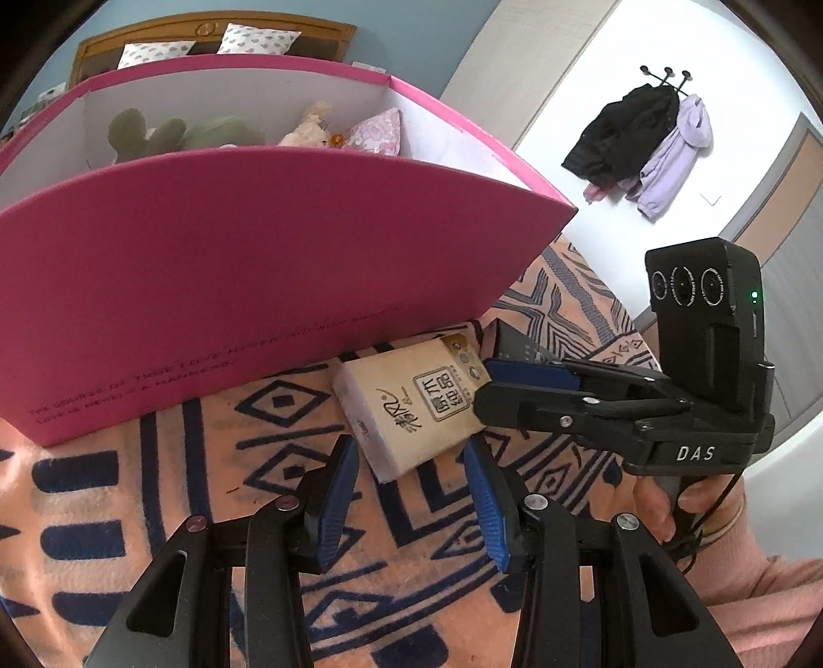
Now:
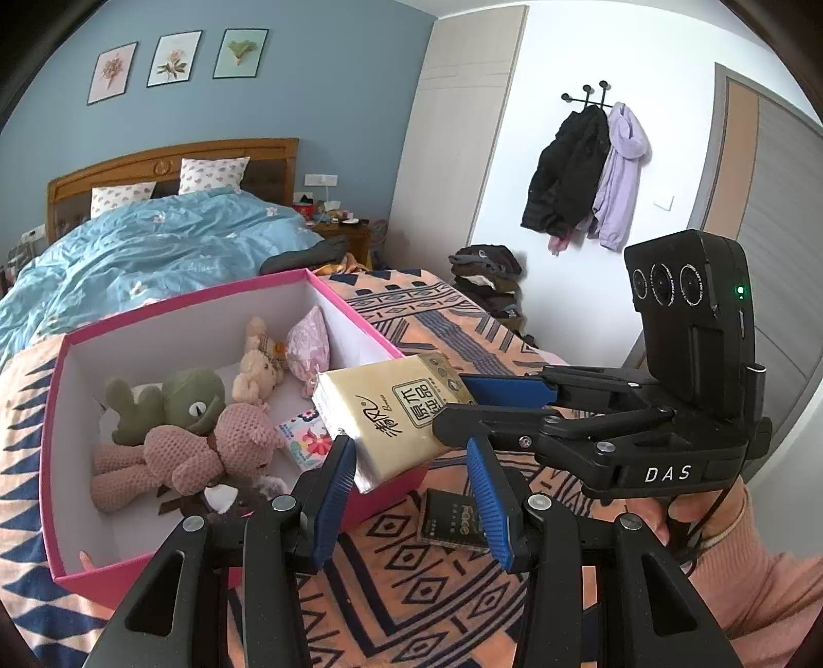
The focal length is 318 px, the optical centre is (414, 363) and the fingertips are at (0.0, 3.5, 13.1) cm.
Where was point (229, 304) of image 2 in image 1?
[293, 80]
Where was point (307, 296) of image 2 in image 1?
[385, 101]
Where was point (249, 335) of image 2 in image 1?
[309, 114]
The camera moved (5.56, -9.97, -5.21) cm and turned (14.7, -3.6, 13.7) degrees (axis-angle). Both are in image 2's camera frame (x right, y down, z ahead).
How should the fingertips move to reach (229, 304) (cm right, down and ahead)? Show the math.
Same point in image 1: (293, 80)
Lens distortion: too large to triangulate
Depth ≈ 28.6 cm
Right of the camera ≈ -19.1 cm
Down from the camera ≈ -6.0 cm
Offset = (right, down, depth) - fingertips = (-19.1, -6.0, 28.6) - (0.0, 3.5, 13.1) = (-19.1, -9.5, 15.5) cm
Would closing now pinch that exact spot? no
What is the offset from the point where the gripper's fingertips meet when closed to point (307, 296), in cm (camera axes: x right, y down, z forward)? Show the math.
Same point in image 1: (385, 101)
Lens distortion: too large to triangulate
Depth ≈ 34.1 cm
Right of the camera ≈ -12.1 cm
Down from the camera ≈ -7.5 cm
Offset = (right, down, depth) - fingertips = (-12.1, -7.5, 34.1) - (0.0, 3.5, 13.1) = (-12.1, -11.0, 21.0) cm
Would closing now pinch that exact spot? no
